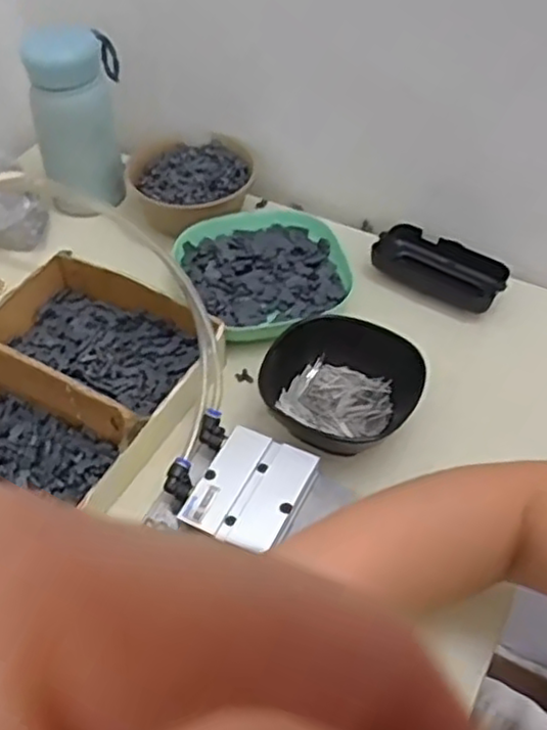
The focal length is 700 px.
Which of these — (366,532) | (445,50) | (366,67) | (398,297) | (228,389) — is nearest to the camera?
(366,532)

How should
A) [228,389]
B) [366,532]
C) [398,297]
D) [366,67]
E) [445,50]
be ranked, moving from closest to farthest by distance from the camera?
[366,532] → [445,50] → [366,67] → [228,389] → [398,297]

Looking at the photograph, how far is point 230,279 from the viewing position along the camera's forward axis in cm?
61.1

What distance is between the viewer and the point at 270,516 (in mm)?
434

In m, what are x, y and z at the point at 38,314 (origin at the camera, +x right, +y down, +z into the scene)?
(-0.193, -0.040, 0.574)

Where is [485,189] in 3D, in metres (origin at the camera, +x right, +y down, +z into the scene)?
(0.144, -0.117, 0.520)

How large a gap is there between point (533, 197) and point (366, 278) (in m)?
0.16

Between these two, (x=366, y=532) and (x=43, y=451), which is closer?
(x=366, y=532)

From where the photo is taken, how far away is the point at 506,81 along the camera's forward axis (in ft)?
1.31

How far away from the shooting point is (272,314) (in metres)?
0.59

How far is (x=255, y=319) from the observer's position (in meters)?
0.59

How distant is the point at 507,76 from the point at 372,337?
0.604 feet

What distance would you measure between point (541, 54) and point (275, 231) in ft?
0.99

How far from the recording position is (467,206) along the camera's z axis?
558 mm

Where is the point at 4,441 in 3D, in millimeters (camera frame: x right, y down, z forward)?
(-192, 54, 486)

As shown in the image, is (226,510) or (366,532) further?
(226,510)

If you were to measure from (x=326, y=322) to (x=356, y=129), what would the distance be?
13.5cm

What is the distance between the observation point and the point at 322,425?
50.4cm

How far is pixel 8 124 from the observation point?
0.67 m

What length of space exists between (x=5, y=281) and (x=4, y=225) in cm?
5.4

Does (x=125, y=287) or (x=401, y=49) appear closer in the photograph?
(x=401, y=49)

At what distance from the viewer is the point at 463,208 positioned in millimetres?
563

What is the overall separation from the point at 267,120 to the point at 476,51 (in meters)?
0.24
